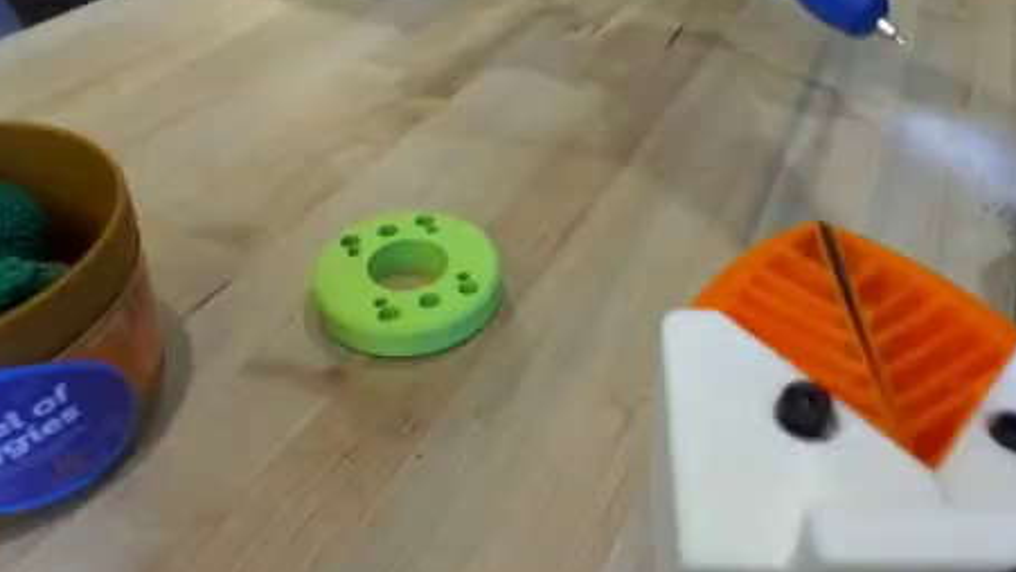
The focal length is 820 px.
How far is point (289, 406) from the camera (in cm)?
34.8
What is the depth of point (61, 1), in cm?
258.0
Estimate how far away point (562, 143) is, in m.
0.528
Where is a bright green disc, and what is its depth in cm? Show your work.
Position in the image: (406, 275)
Edges: (314, 283), (498, 283)
Size in pixels = 498 - 314 = 184 px
Actual size ~ 8.5 cm
Distance from the camera = focal length * actual size / size in pixels = 820 * 8.5 / 184 = 37.9 cm
